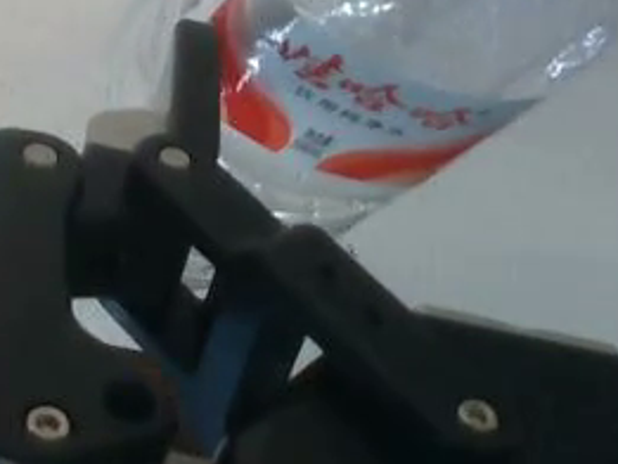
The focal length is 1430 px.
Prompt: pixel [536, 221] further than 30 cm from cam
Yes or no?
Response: yes

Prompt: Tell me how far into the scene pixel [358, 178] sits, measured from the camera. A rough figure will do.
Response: Approximately 27 cm.

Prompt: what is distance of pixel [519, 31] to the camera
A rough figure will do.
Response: Approximately 22 cm.

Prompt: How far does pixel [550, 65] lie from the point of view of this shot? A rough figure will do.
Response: 23 cm.

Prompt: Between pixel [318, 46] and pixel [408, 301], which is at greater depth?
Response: I'd go with pixel [408, 301].

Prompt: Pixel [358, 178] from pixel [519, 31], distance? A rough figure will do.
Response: About 6 cm, straight-line.

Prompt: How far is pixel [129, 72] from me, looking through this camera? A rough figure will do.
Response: Somewhere near 39 cm.

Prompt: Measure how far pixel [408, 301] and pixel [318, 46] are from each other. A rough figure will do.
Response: Just about 37 cm.

